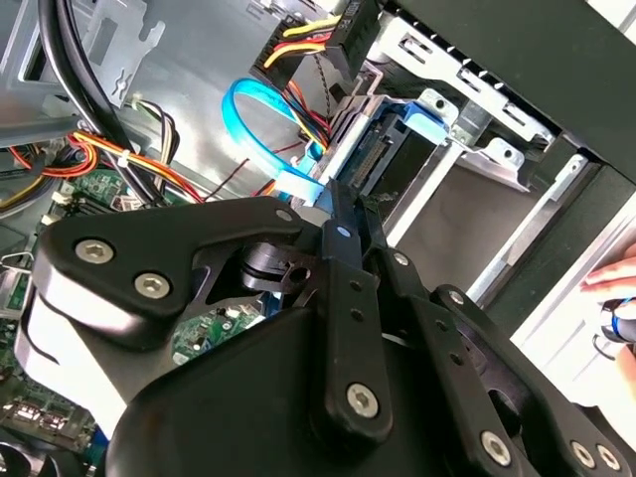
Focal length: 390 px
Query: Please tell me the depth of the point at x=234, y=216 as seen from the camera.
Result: Its depth is about 10.2 centimeters.
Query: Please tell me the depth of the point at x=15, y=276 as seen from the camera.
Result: Its depth is about 29.3 centimeters.
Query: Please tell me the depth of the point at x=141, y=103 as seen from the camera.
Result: Its depth is about 25.7 centimeters.
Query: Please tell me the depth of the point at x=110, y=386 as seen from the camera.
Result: Its depth is about 6.4 centimeters.
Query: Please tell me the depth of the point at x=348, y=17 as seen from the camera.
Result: Its depth is about 12.6 centimeters.
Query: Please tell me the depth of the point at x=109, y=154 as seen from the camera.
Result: Its depth is about 21.5 centimeters.
